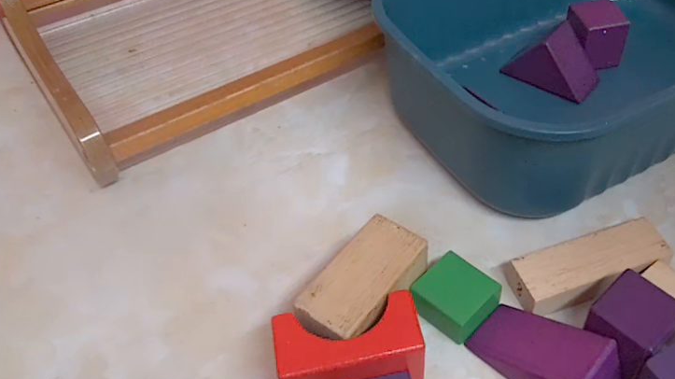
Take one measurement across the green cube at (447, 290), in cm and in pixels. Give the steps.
True size ≈ 3.3 cm
Opposite edges: (424, 273), (486, 319)
Size in the image = √((486 − 424)² + (319 − 273)²) = 77 px
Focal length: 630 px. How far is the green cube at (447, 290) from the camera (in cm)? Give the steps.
Distance = focal length × true size ÷ size in the image = 630 × 3.3 ÷ 77 = 27.0 cm
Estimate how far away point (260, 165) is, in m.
0.348
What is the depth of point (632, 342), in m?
0.248
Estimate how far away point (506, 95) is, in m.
0.380
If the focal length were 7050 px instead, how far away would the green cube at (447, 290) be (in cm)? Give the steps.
Distance = focal length × true size ÷ size in the image = 7050 × 3.3 ÷ 77 = 302.1 cm
